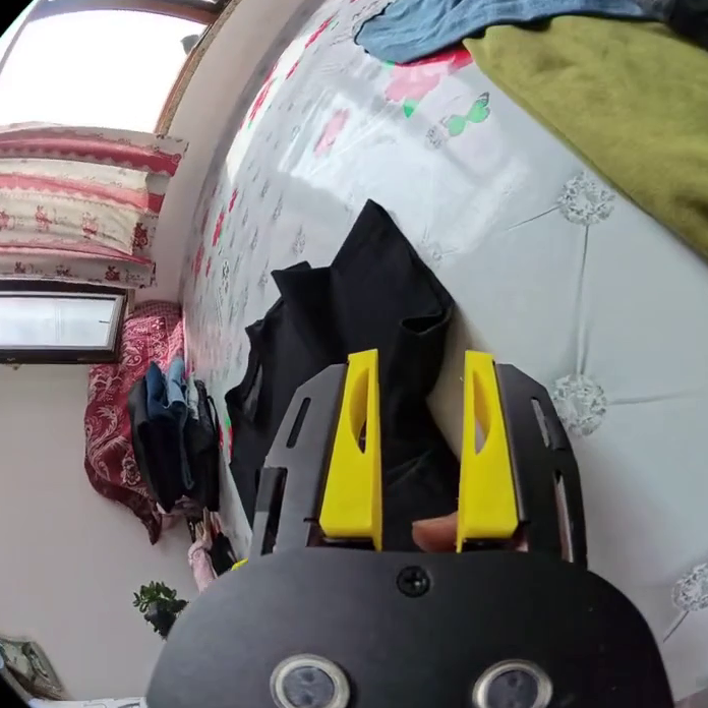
[request] Tell me if the spot at [326, 202] is beyond 70 centimetres from the camera. (Y/N)
[reply] N.
[request] camera to the spot at [319, 201] distance pls
Answer in a sentence.
[reply] The distance from the camera to the spot at [319, 201] is 34.6 centimetres.
[request] Which is nearer to us in this shot, the spot at [482, 160] or the spot at [309, 505]? Answer in a sentence.
[reply] Of the two, the spot at [482, 160] and the spot at [309, 505], the one nearest the camera is the spot at [309, 505].
[request] Taking depth into account, what's the distance between the spot at [252, 367] and the spot at [482, 160]? Answer in a sentence.
[reply] The 3D distance between the spot at [252, 367] and the spot at [482, 160] comes to 45.2 centimetres.
[request] Out of the spot at [471, 113] and the spot at [252, 367], which is closer in? Answer in a sentence.
[reply] Checking the spot at [471, 113] against the spot at [252, 367], the one with less depth is the spot at [471, 113].
[request] What depth does the camera see the spot at [176, 535] at? Answer in a sentence.
[reply] Looking through the camera, the spot at [176, 535] is about 130.3 centimetres away.
